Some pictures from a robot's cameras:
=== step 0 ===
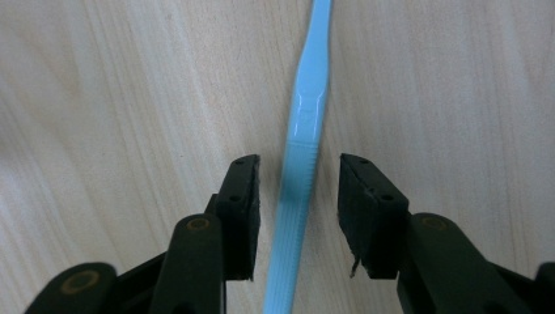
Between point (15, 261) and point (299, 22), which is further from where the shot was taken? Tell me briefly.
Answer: Point (15, 261) sits farther back.
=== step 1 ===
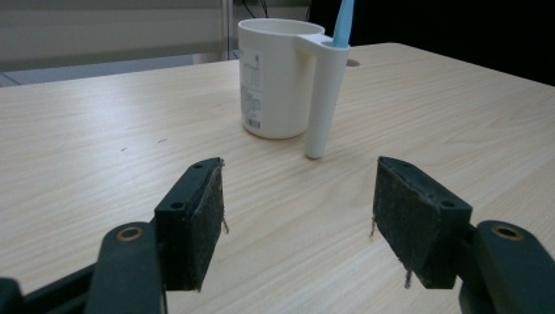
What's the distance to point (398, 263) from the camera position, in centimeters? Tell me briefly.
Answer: The depth is 17.1 centimeters.
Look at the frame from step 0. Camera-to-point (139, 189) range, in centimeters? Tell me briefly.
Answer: Looks like 12.4 centimeters.
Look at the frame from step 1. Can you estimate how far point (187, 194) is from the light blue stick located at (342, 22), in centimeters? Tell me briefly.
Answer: The distance is about 16.6 centimeters.
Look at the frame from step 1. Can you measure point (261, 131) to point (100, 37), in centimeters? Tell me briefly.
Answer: Best guess: 135.3 centimeters.
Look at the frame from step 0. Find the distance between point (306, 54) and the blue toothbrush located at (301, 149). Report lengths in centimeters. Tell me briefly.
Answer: roughly 3.6 centimeters
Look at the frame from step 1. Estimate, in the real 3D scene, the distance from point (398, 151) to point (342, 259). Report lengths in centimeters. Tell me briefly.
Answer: Looks like 14.8 centimeters.
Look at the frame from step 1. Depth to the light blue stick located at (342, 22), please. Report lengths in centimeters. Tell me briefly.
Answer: The light blue stick located at (342, 22) sits about 19.0 centimeters away.
